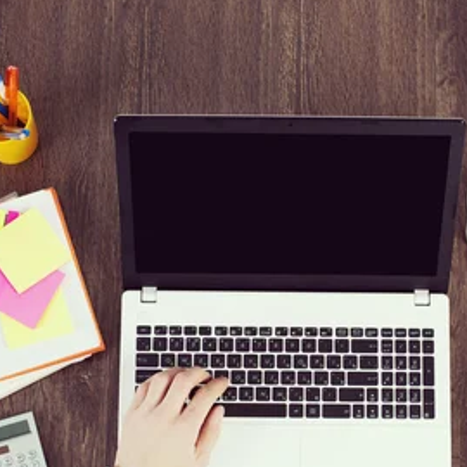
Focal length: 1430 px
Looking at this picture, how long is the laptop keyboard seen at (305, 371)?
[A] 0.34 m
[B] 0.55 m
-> [A] 0.34 m
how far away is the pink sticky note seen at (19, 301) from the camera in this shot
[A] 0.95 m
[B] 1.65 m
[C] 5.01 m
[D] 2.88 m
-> [B] 1.65 m
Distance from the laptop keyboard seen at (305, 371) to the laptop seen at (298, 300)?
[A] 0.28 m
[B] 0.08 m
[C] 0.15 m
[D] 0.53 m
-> [B] 0.08 m
